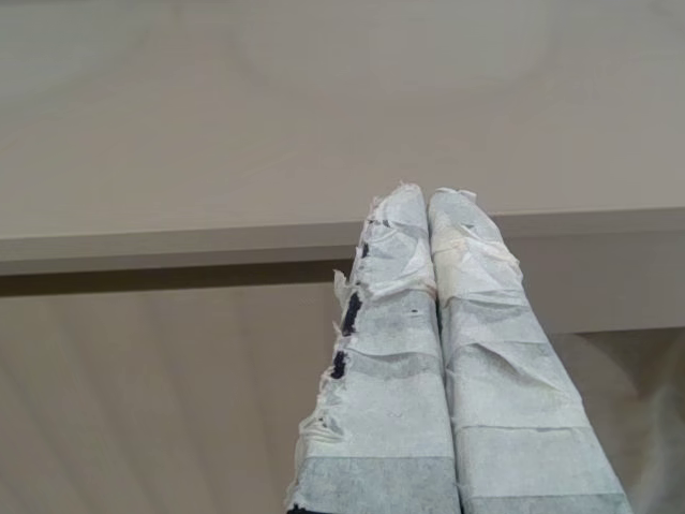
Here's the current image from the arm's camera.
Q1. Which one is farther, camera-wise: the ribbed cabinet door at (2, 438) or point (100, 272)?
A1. ribbed cabinet door at (2, 438)

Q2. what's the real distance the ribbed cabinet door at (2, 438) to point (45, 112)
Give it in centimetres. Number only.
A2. 20.4

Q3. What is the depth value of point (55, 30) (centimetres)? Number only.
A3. 49.1

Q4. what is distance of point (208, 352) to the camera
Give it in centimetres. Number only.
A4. 39.0

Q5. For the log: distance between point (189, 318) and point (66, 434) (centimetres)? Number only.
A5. 14.0

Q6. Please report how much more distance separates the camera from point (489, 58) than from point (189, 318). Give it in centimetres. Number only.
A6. 7.2

